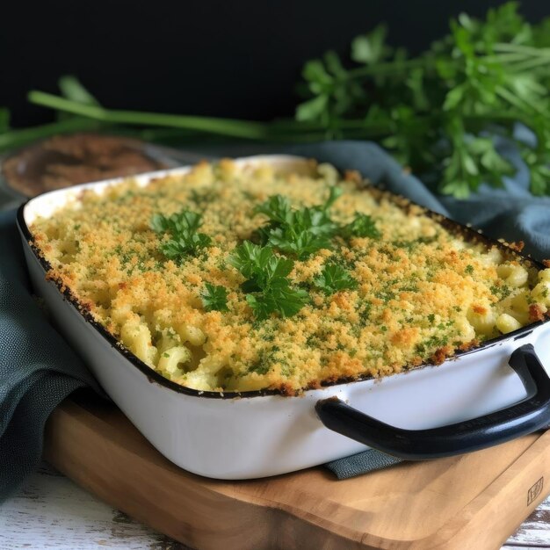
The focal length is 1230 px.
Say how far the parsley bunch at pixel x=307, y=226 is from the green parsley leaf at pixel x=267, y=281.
They're about 64 millimeters apart.
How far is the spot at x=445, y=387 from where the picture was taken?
It's about 490 millimeters away.
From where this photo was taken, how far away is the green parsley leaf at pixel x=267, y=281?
About 522 millimeters from the camera.
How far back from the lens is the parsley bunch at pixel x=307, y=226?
It's roughly 578 millimeters from the lens.
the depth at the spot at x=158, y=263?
551 millimeters, roughly.
